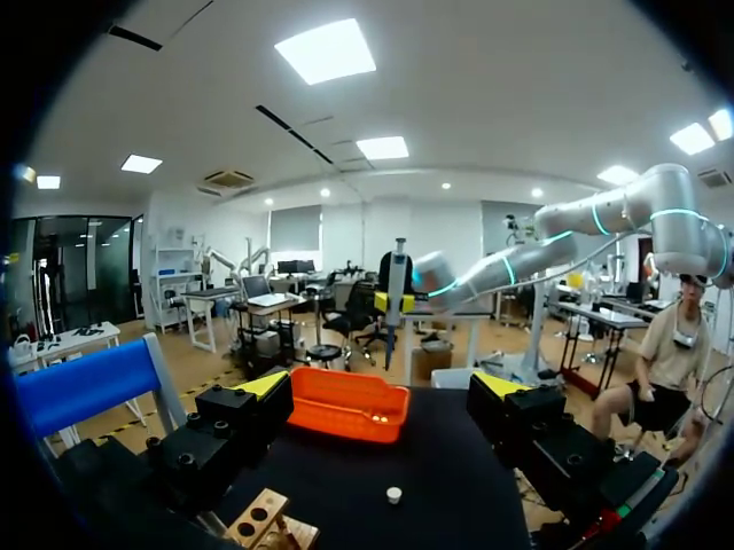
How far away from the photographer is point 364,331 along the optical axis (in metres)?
3.513

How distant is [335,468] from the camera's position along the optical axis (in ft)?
1.136

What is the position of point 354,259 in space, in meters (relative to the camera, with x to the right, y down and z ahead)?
(-0.537, -0.609, 5.436)

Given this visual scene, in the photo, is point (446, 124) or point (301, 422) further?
point (446, 124)

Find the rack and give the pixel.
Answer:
(271, 531)

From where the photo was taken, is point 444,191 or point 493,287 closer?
point 493,287

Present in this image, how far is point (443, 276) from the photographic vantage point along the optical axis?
62.6 cm

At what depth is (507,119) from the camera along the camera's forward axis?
5.924 feet

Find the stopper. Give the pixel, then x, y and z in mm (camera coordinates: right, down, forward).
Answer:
(392, 494), at (21, 314, 268)

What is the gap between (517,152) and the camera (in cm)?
250.2

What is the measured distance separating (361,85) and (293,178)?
8.888ft

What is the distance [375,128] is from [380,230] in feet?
9.769

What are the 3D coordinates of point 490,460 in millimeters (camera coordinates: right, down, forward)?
(213, 333, 343)

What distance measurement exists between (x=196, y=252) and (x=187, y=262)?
30.6 cm

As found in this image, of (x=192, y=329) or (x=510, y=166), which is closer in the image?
(x=192, y=329)

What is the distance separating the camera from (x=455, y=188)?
13.805ft

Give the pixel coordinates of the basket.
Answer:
[345, 403]

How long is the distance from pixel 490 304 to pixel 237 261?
5778 mm

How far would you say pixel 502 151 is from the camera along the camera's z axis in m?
2.563

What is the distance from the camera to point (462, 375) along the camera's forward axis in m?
1.699
